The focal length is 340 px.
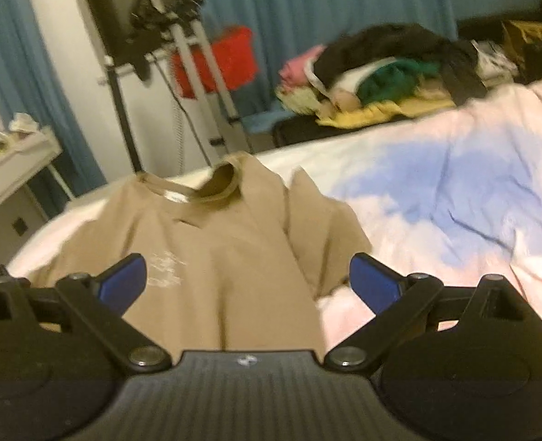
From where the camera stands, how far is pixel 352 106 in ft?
3.464

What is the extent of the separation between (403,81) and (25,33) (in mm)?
1765

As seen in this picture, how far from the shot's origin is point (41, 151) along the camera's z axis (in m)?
1.394

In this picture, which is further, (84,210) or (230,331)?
(84,210)

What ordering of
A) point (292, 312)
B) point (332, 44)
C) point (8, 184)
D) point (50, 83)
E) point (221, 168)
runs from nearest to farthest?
point (292, 312)
point (221, 168)
point (332, 44)
point (8, 184)
point (50, 83)

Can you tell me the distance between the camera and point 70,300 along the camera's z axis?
0.074 m

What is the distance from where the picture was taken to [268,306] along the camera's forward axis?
1.002ft

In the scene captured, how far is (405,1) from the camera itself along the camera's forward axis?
1.181 m

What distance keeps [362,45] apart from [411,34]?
0.179m

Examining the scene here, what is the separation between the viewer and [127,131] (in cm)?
108.6

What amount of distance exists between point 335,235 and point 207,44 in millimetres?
971

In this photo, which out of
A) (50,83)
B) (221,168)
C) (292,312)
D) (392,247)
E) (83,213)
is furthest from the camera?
(50,83)

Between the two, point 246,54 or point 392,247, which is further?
point 246,54

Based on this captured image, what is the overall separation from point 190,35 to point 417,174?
92.9 cm

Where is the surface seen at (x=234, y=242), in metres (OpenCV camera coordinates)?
(-0.041, 0.025, 0.389)

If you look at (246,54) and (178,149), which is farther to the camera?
(178,149)

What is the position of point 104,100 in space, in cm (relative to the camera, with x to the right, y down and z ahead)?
(-85.9, -60.1, 155.2)

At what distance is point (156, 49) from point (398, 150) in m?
1.396

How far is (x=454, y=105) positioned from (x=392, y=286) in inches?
41.24

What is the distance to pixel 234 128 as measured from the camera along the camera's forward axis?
3.896ft

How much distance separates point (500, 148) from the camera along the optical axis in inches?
15.00

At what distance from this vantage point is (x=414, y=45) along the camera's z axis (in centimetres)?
95.2

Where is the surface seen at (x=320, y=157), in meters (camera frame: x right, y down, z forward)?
(0.077, -0.095, 0.518)
